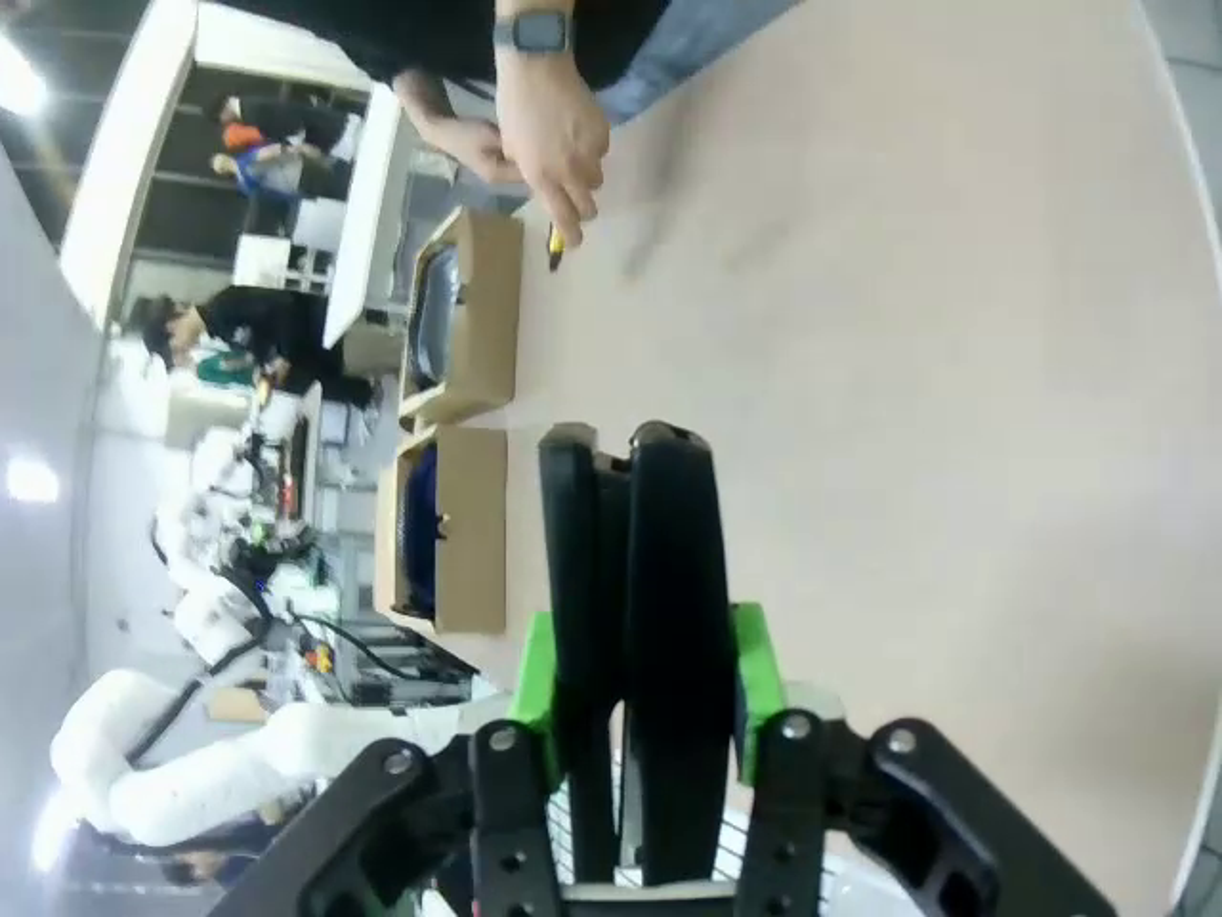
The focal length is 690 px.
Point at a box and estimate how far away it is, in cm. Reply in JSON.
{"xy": [468, 597], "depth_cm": 75.6}
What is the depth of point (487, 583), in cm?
77.1
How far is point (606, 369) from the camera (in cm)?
63.1
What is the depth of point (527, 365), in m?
0.778
